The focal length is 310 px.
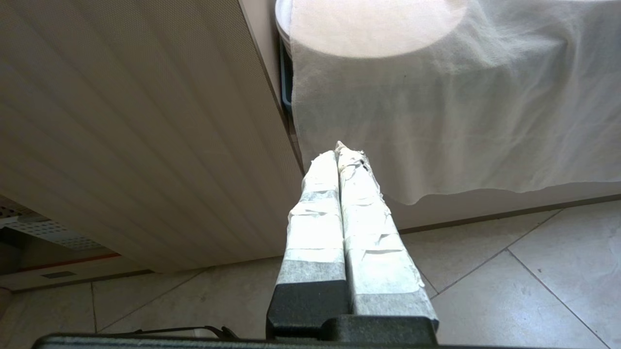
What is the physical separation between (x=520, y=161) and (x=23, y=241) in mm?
1165

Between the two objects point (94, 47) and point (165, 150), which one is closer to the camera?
point (94, 47)

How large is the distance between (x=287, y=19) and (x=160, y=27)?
169 mm

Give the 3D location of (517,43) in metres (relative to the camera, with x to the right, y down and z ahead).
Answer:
(0.238, -0.154, 0.357)

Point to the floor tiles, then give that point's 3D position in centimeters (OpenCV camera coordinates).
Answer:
[484, 291], at (35.0, 23.4, 62.6)

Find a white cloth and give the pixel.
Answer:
(461,96)

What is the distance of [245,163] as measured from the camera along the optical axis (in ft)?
1.375

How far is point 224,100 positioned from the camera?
330 millimetres

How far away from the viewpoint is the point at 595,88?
0.393m

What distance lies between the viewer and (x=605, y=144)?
1.575ft

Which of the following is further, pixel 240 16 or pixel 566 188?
pixel 566 188

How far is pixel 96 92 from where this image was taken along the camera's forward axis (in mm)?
305

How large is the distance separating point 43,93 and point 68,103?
20 millimetres

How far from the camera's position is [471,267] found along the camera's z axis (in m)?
0.655

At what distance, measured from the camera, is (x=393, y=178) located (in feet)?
1.562

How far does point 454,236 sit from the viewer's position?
699 millimetres

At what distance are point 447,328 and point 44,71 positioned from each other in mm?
718

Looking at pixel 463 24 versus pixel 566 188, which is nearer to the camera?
pixel 463 24

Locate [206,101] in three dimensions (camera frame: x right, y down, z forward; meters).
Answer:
(-0.112, -0.079, 0.329)
